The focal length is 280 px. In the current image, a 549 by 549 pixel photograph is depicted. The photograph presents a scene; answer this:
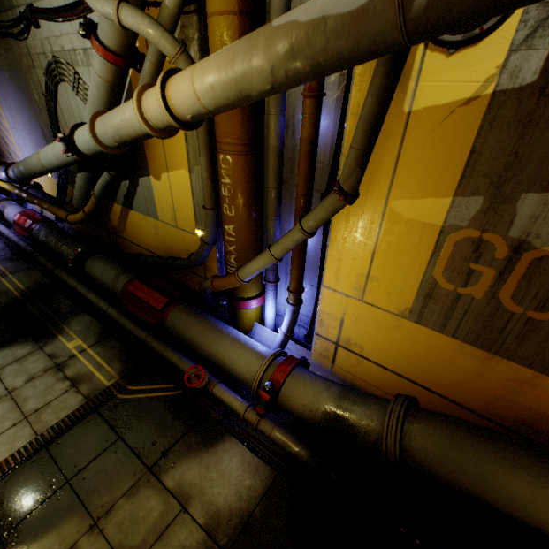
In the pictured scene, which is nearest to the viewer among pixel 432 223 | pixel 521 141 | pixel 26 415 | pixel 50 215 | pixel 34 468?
pixel 521 141

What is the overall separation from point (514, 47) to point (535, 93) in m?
0.41

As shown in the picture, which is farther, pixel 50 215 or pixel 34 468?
pixel 50 215

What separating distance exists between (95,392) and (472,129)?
655cm

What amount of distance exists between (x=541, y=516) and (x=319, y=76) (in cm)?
438

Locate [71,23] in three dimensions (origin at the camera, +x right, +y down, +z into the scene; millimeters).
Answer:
(-3946, -4867, 5522)

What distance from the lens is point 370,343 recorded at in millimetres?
4491

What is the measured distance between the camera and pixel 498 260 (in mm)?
3030

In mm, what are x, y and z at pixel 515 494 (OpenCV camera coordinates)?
(2295, 2096, 2682)

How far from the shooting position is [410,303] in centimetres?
382

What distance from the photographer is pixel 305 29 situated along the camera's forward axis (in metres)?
2.10

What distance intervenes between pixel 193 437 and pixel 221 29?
18.6 ft

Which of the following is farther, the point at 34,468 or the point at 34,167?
the point at 34,167

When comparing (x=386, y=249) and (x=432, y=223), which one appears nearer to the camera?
(x=432, y=223)

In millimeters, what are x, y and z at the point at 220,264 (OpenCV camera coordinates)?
(-1161, -202, 6092)

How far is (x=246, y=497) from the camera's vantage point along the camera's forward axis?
376cm

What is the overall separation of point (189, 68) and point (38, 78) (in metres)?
7.19

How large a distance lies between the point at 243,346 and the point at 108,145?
3943 mm

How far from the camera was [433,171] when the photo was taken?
304 centimetres

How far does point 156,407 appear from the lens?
4.79 meters

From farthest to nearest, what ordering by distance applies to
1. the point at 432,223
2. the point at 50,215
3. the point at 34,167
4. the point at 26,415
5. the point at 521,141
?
the point at 50,215 → the point at 34,167 → the point at 26,415 → the point at 432,223 → the point at 521,141

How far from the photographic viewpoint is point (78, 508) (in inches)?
141

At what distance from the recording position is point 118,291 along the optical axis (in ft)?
21.7
